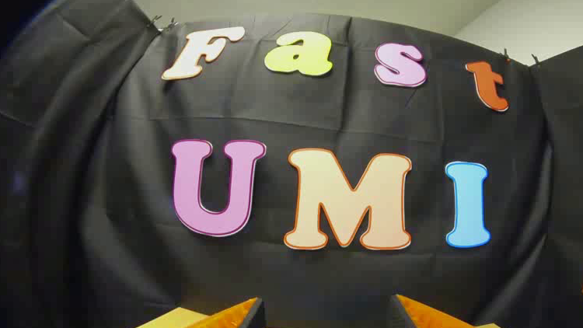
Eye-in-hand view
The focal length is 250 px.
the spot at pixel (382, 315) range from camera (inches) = 21
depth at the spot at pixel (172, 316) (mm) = 569
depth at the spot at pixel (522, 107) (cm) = 60
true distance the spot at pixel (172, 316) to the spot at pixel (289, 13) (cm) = 137
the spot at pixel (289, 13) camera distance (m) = 0.92
